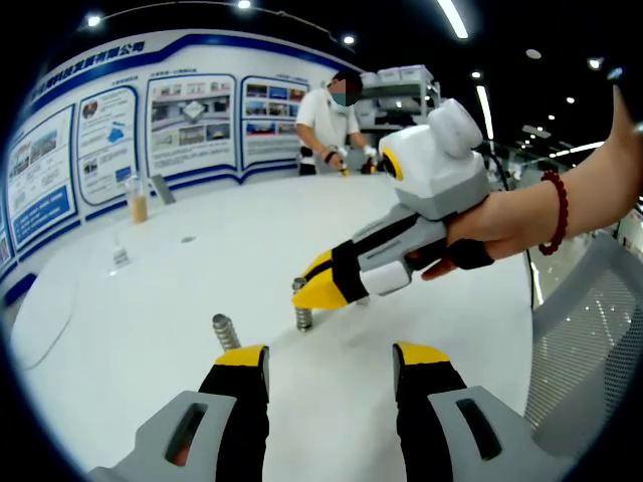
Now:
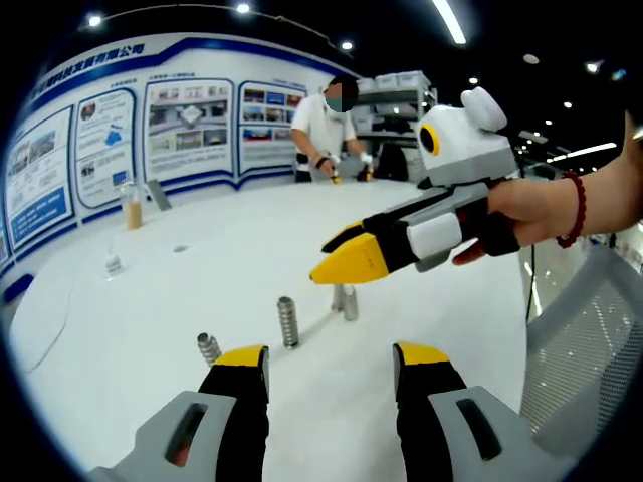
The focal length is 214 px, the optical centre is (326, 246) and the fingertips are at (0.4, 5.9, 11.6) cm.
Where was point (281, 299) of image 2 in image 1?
[296, 280]
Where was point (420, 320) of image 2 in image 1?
[422, 312]
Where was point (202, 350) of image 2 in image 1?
[217, 331]
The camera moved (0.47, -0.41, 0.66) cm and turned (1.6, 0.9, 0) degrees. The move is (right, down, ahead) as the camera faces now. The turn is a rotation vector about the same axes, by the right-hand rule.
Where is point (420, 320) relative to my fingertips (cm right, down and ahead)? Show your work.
Same point in image 1: (422, 312)
Lens distortion: too large to triangulate
Estimated depth ≈ 22.4 cm
Right of the camera ≈ 11.1 cm
Down from the camera ≈ 8.8 cm
Offset = (right, down, depth) − fingertips = (11.1, 8.8, 22.4) − (0.4, 5.9, 11.6) = (10.7, 2.9, 10.8) cm
Between the fingers? no
